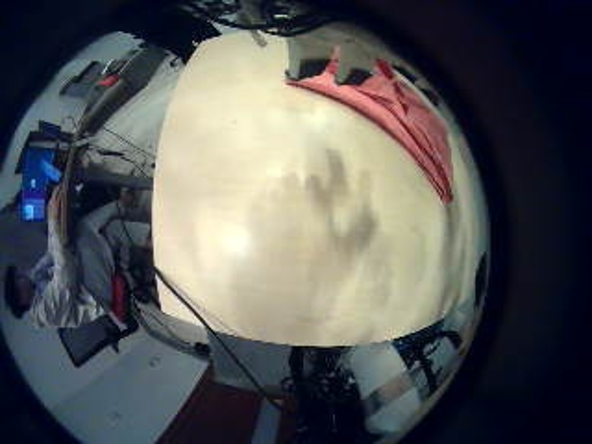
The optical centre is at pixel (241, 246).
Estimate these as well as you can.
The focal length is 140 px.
(1) Point (224, 180) closer than point (224, 361)? (Y/N)
Solution: Y
(2) Point (145, 248) closer than point (252, 176)? (Y/N)
Solution: N
(3) Please tell me the depth of point (320, 150) as seen from the camera. [inches] Roughly is fine. Number only.
Solution: 5
(4) camera to point (313, 226) distance pls
[inches] Roughly is fine. Number only.
Solution: 6
(5) How far is point (313, 226) away from point (145, 248)? [inches] Roughly is fine. Number only.
Solution: 50
(6) Along the viewing direction, how far away is point (357, 219)? [inches] Roughly is fine. Number only.
Solution: 5
(7) If I drew a straight line from point (224, 361) to point (252, 176), how long would it be? [inches] Roughly is fine. Number only.
Solution: 24
